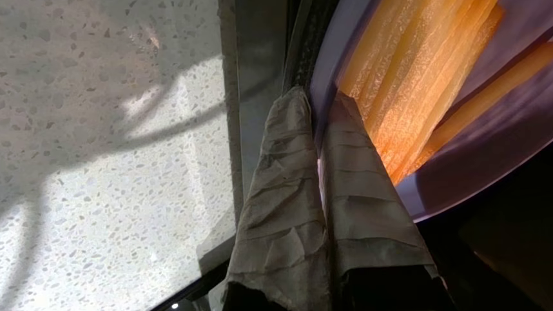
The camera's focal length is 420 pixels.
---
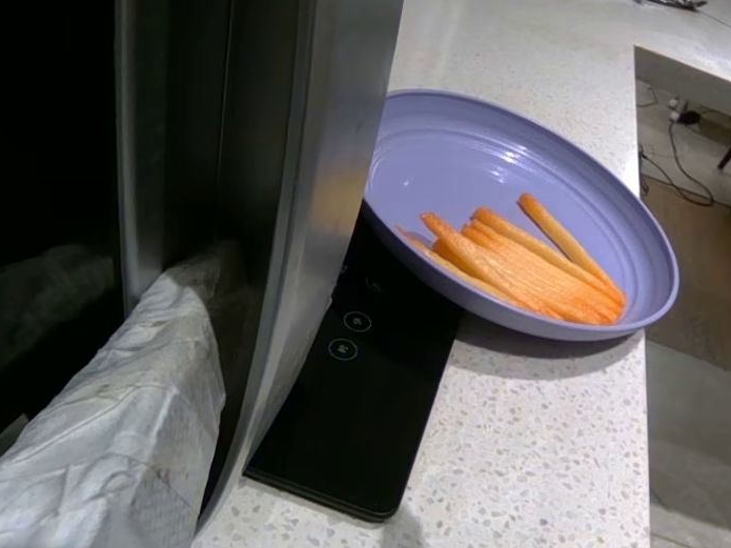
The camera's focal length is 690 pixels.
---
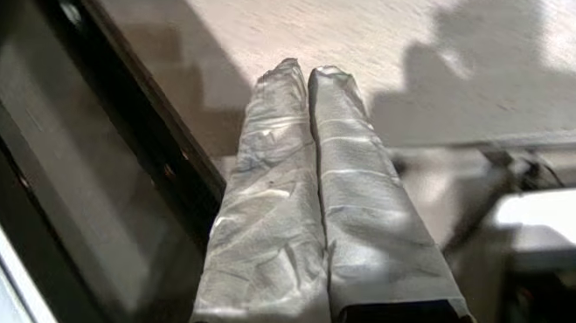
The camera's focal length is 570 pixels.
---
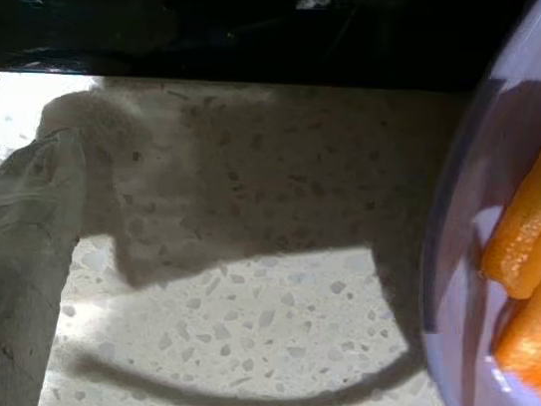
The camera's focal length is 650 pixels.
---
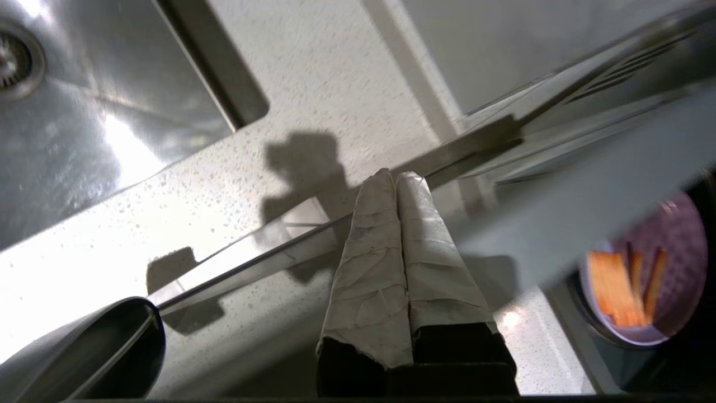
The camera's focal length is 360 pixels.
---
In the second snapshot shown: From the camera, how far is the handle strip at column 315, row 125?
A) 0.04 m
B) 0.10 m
B
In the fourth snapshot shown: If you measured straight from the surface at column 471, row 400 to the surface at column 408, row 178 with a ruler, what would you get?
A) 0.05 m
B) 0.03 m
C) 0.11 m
A
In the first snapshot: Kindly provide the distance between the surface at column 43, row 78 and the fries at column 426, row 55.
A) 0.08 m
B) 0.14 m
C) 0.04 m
B
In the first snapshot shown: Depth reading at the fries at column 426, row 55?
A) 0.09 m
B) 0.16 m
B
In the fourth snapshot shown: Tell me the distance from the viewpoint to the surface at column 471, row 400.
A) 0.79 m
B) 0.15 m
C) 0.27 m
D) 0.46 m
B
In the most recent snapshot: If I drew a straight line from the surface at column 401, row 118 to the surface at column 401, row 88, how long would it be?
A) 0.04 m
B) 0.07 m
A
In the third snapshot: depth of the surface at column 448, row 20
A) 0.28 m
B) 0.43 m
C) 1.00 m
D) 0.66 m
B
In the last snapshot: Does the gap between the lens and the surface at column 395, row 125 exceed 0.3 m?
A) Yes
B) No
A
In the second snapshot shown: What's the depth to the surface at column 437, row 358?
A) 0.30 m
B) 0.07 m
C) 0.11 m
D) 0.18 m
A
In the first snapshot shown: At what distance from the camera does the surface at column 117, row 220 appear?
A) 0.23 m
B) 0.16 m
A
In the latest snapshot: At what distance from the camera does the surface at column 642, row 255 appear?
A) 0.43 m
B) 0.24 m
A
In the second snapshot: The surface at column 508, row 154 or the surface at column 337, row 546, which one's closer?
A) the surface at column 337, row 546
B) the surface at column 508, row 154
A
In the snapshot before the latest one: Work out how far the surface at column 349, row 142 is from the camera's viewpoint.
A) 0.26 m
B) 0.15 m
B
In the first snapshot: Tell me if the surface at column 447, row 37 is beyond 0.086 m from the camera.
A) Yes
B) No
A
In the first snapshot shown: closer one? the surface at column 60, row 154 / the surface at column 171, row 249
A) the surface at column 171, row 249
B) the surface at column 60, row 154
B
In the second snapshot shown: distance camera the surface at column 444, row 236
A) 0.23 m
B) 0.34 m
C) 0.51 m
B
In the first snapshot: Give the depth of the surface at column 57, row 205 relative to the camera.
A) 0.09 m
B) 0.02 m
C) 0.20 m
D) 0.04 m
C
